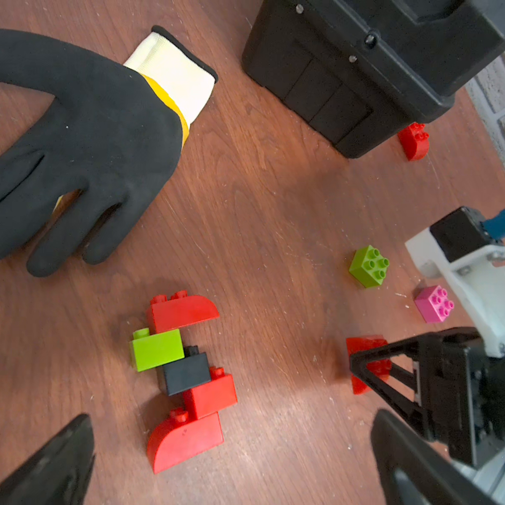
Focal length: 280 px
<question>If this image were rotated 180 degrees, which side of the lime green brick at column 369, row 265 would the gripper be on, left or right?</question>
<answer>right</answer>
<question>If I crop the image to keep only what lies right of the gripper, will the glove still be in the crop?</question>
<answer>no</answer>
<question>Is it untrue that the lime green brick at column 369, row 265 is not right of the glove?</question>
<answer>yes</answer>
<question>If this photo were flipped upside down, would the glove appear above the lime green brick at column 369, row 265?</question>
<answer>no</answer>
